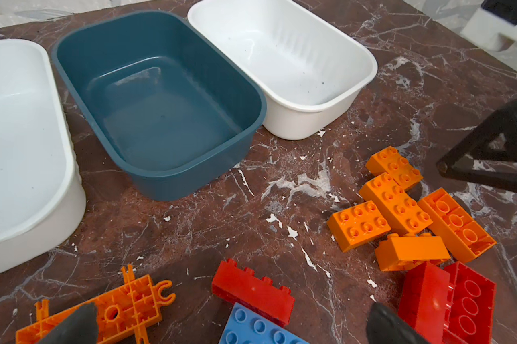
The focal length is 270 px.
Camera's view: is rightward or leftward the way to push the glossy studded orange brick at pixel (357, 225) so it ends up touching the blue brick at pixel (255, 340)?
Leftward.
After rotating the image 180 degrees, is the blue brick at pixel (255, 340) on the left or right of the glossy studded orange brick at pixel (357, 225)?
Right.
